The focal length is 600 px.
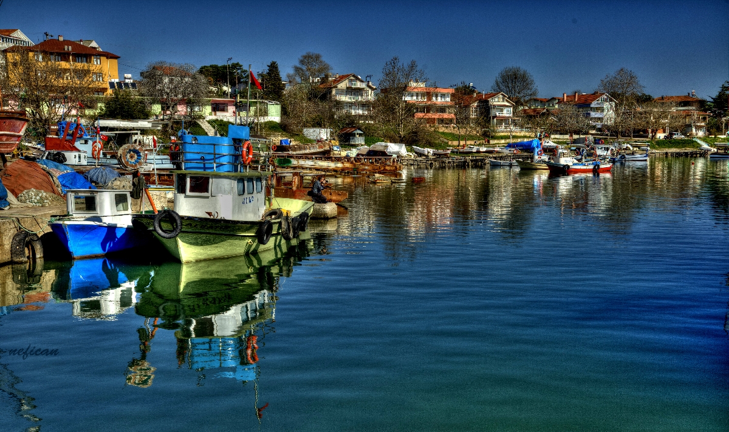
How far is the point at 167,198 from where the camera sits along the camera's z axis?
28.5 m

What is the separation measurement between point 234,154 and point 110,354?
11.5m

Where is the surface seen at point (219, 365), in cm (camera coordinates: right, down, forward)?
(-298, 308, 1240)

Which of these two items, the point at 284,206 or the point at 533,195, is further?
the point at 533,195

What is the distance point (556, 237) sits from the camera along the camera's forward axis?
2764cm

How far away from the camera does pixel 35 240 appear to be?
2247 centimetres

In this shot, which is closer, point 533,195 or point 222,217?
point 222,217

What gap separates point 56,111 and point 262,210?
48.1m

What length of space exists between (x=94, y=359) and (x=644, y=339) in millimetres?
12089

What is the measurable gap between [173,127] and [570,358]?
7374cm

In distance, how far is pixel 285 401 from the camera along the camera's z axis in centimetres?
1063

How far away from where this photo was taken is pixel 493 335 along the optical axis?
13.9 m

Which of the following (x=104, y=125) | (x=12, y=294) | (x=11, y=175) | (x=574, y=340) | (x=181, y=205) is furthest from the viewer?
(x=104, y=125)

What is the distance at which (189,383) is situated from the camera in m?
11.4

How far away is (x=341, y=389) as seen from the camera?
11094 mm

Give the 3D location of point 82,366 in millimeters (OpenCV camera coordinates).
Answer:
(-5768, 3086, 12344)

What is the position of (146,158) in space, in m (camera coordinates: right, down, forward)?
(-14.13, -3.71, 39.09)

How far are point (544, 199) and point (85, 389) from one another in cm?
3849

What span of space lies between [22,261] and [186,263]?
596 cm

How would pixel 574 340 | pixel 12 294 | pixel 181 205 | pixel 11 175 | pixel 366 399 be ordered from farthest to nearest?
pixel 11 175, pixel 181 205, pixel 12 294, pixel 574 340, pixel 366 399

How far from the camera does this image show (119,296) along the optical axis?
1822 cm

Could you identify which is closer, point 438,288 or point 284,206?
point 438,288

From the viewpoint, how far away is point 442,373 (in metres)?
11.8
